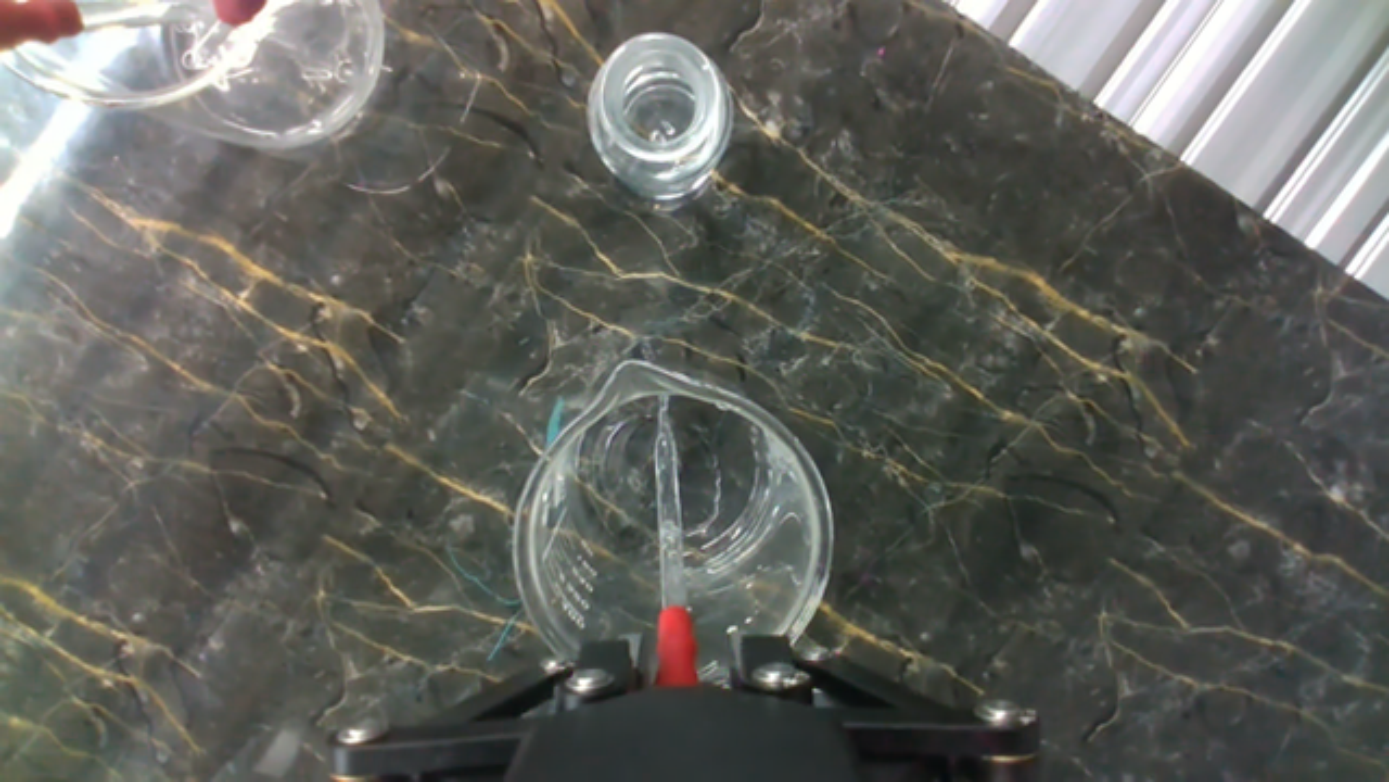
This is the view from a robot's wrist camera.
1. Could you estimate how far the small vial is from the camera? Round it. Spell it out.
thirty-four centimetres
2. Tell me how wide the small vial is. Round it. Spell it out.
five centimetres
